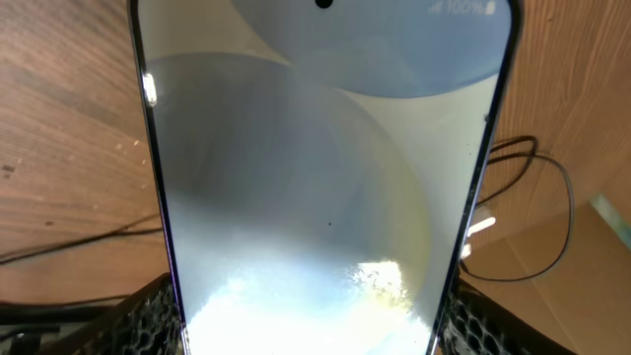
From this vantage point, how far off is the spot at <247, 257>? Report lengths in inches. About 3.0 inches.
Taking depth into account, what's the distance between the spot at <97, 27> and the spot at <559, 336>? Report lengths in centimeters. About 99.3 centimeters.
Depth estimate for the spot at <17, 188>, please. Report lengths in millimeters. About 198 millimeters.
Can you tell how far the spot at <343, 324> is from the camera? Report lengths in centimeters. About 8.4 centimeters.
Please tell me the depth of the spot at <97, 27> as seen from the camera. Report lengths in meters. About 0.135 meters.
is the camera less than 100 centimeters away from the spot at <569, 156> Yep.
